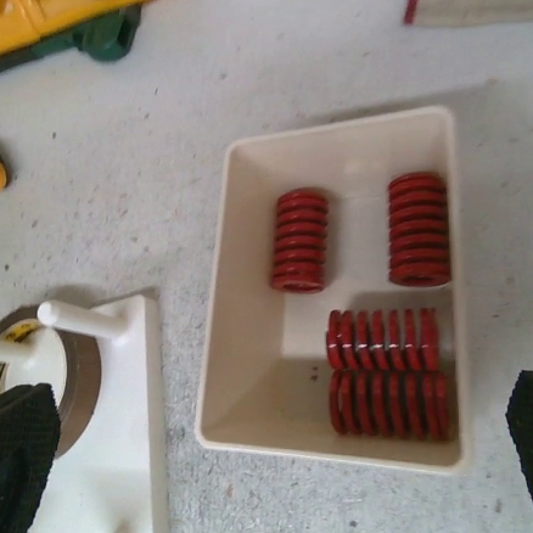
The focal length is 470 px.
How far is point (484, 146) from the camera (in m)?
0.259
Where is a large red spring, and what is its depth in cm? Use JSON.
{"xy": [418, 222], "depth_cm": 22.9}
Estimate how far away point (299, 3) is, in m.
0.349
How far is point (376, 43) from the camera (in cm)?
31.0
